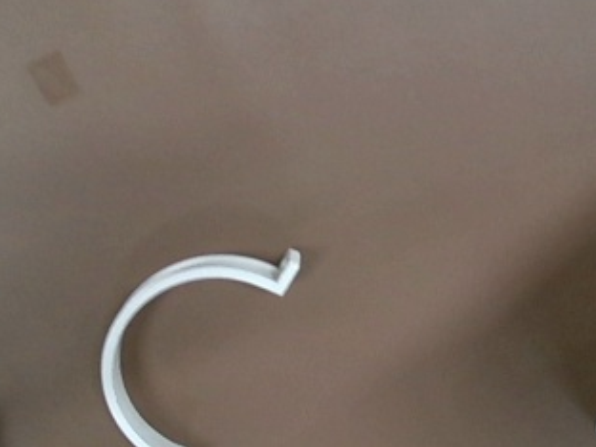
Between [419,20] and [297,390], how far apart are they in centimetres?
27.1

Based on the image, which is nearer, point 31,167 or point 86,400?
point 31,167

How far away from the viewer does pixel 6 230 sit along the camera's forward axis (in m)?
0.499

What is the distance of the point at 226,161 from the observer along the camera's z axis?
492 mm

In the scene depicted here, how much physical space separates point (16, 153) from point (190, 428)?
0.226 meters

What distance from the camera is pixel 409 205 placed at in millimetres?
504

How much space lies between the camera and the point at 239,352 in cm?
52.7

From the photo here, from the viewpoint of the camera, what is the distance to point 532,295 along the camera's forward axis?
52.3 centimetres

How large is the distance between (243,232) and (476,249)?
0.533 feet

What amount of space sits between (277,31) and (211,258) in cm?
15.5

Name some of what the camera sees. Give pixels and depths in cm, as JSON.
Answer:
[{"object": "white curved strip", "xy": [113, 371], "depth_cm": 51.1}]

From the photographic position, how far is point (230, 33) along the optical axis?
1.550 ft

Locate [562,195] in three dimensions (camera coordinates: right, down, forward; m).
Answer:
(0.184, -0.019, 0.505)

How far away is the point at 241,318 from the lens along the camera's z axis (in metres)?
0.520

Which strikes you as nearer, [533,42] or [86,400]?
[533,42]

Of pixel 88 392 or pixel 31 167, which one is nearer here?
pixel 31 167

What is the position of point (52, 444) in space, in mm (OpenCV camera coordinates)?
(-177, 160, 539)

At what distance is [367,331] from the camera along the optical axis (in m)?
0.526
